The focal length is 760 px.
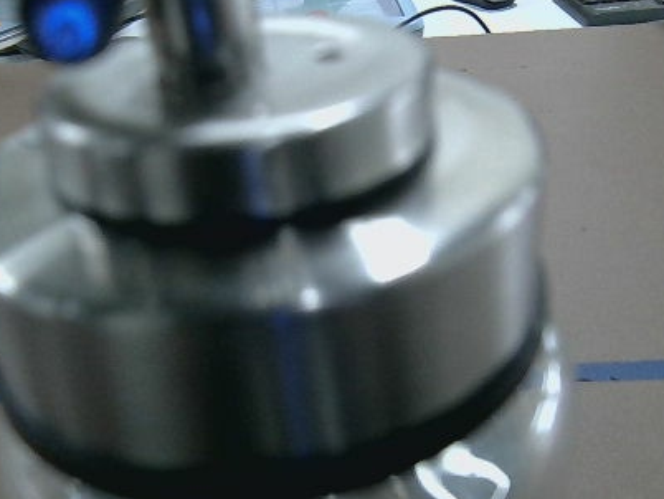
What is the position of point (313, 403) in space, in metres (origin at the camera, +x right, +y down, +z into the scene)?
(-0.003, 0.022, 0.107)

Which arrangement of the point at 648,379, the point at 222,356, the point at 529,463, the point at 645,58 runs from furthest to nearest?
the point at 645,58, the point at 648,379, the point at 529,463, the point at 222,356

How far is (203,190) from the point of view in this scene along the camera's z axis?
99mm

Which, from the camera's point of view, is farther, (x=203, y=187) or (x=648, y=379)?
(x=648, y=379)

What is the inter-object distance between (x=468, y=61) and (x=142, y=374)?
508 mm

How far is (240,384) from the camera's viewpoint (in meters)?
0.101

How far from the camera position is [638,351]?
0.953 feet

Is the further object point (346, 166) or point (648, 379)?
point (648, 379)

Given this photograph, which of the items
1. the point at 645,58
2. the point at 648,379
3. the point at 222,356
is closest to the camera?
the point at 222,356

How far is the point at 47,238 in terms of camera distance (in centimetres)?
11.0

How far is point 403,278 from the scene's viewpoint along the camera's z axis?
117mm

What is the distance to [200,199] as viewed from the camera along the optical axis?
3.90 inches

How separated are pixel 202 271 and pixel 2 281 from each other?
0.099 feet

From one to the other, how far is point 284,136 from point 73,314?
0.036 meters

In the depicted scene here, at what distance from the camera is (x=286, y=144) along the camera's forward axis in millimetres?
102

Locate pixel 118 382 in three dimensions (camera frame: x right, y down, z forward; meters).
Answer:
(-0.028, 0.018, 0.100)

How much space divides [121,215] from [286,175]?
23 millimetres

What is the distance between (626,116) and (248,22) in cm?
41.5

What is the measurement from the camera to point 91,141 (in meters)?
0.102

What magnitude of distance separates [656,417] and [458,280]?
0.519 ft

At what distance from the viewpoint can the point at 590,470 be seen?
0.243 m

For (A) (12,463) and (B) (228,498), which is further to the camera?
(A) (12,463)

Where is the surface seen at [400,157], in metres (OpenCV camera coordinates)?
(0.012, -0.016, 0.132)
